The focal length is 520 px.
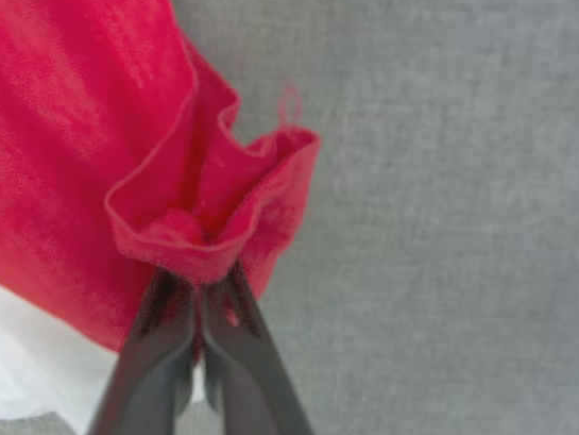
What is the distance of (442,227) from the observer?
140mm

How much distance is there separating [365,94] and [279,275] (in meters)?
0.049

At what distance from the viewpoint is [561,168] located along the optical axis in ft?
0.464

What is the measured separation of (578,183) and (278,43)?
8.3 centimetres

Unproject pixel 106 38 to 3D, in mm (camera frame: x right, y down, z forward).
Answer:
(-40, -40, 111)

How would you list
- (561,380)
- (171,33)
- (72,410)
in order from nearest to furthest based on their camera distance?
(171,33)
(72,410)
(561,380)

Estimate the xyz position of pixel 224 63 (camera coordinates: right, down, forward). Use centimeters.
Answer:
(-1.5, -3.5, 11.9)

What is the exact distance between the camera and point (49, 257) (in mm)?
118

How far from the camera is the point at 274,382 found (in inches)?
2.83

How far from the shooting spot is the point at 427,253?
0.465 ft

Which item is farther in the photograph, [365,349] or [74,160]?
[365,349]

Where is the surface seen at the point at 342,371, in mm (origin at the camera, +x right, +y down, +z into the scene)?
(14, 43, 150)

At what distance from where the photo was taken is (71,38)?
109mm

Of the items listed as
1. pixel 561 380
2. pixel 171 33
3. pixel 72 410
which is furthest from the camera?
pixel 561 380

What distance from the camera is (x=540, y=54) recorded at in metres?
0.133

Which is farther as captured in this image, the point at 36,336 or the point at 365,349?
the point at 365,349

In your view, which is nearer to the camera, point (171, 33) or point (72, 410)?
point (171, 33)

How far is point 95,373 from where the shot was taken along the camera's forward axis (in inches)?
5.08

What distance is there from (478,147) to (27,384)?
129mm

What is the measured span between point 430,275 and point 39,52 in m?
0.110

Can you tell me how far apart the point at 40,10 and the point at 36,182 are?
38 millimetres

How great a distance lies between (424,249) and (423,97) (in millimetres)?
38

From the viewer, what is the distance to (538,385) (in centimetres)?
16.2
